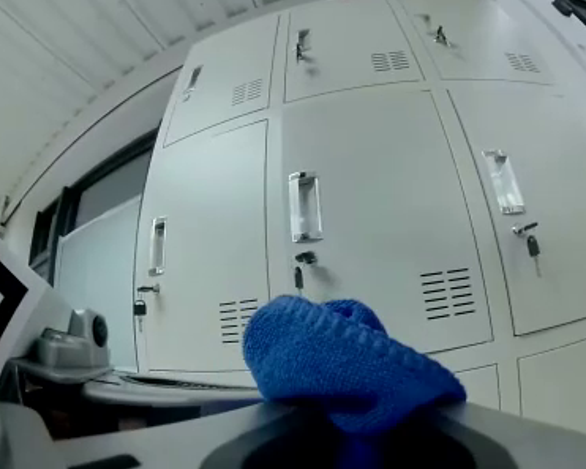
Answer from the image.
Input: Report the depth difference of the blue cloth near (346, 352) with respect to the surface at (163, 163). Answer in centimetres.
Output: -46.1 cm
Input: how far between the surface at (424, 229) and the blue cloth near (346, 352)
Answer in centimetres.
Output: 27.1 cm
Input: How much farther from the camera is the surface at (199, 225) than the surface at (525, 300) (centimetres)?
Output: 22.6 cm
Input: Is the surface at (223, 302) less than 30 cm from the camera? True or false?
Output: false
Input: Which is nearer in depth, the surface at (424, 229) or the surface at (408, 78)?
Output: the surface at (424, 229)
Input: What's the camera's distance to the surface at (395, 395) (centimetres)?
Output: 6.3 cm
